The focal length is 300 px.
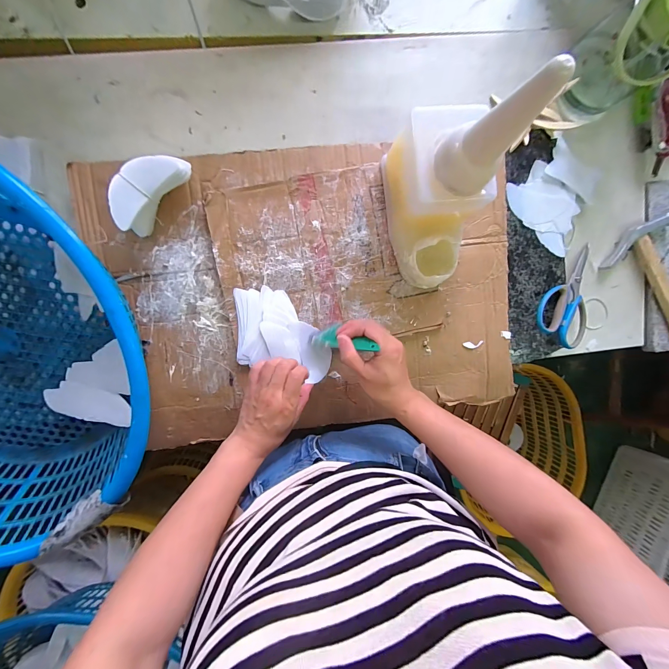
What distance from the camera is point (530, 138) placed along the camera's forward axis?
1.616 ft

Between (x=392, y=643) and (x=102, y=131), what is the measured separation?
2.245 ft

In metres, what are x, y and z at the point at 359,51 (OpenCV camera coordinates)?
(0.039, -0.441, 0.472)

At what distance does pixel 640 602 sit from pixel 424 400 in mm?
232

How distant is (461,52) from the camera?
0.49 metres

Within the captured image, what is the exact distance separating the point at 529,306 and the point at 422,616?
0.49m

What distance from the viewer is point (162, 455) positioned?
971mm

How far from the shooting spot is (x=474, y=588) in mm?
200

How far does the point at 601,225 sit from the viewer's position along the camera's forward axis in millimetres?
532

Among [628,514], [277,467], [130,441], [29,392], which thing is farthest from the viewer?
[628,514]

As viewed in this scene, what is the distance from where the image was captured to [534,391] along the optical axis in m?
1.17

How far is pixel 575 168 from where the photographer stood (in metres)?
0.52

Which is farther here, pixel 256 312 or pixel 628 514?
pixel 628 514

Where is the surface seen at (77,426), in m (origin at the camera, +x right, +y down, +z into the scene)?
(-0.405, 0.145, 0.478)

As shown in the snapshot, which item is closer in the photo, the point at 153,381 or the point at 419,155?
the point at 419,155

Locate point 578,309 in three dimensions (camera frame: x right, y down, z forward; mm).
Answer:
(417, -42, 518)

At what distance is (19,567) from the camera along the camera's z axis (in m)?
0.68

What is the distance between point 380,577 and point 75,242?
397 mm

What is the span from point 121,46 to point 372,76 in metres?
0.39

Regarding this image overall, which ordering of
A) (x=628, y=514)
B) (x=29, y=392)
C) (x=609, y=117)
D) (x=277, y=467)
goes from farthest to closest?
(x=628, y=514) > (x=609, y=117) > (x=29, y=392) > (x=277, y=467)

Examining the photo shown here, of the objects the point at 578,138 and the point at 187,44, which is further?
the point at 578,138

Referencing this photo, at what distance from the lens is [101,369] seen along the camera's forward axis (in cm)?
44.2

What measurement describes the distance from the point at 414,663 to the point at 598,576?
194 millimetres
